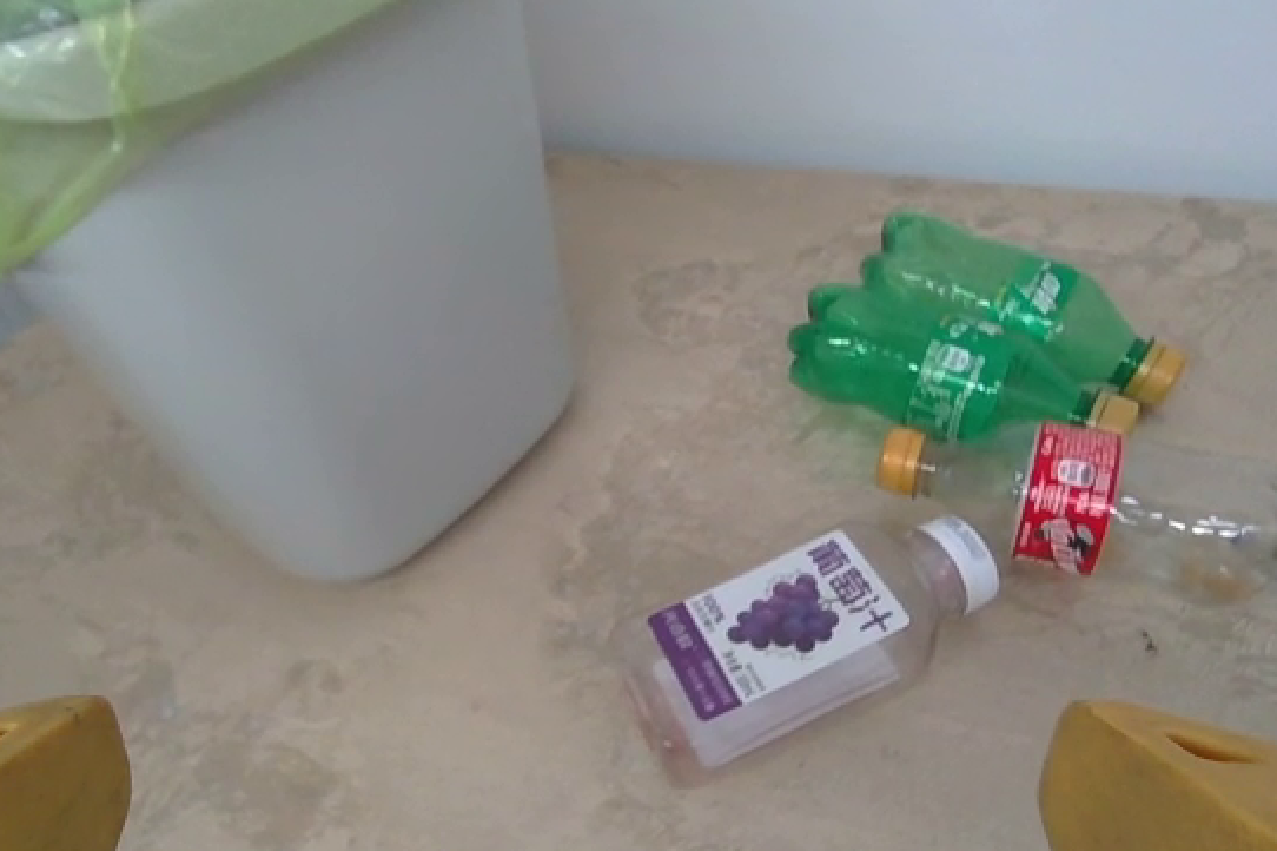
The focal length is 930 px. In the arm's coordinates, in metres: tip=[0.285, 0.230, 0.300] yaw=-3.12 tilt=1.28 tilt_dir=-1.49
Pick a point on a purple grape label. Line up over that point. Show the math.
Purple grape label: pixel (806, 640)
Spot straight below the gripper: below the picture
Offset right in the picture: about 0.045 m
Offset up in the picture: about 0.157 m
Picture right, in the arm's axes = (cos(yaw), sin(yaw)) = (cos(-3.12), sin(-3.12)) = (-1.000, -0.022)
Picture up, in the arm's axes = (-sin(yaw), cos(yaw)) = (0.022, -1.000)
Move = offset right * picture right + offset up * picture up = 0.045 * (-1.000, -0.022) + 0.157 * (0.022, -1.000) = (-0.042, -0.158) m
Target = tip + move = (0.285, 0.230) + (-0.042, -0.158) = (0.243, 0.072) m
Length of the move = sqrt((-0.042)^2 + (-0.158)^2) = 0.163 m
Already lined up (within 0.02 m)? 0.163 >= 0.02, so no
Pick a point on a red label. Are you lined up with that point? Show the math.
Red label: pixel (1068, 498)
Spot straight below the gripper: below the picture
Offset right in the picture: about 0.156 m
Offset up in the picture: about 0.201 m
Picture right, in the arm's axes = (cos(yaw), sin(yaw)) = (cos(-3.12), sin(-3.12)) = (-1.000, -0.022)
Picture up, in the arm's axes = (-sin(yaw), cos(yaw)) = (0.022, -1.000)
Move = offset right * picture right + offset up * picture up = 0.156 * (-1.000, -0.022) + 0.201 * (0.022, -1.000) = (-0.152, -0.204) m
Target = tip + move = (0.285, 0.230) + (-0.152, -0.204) = (0.133, 0.026) m
Length of the move = sqrt((-0.152)^2 + (-0.204)^2) = 0.254 m
Lined up (within 0.02 m)? 0.254 >= 0.02, so no
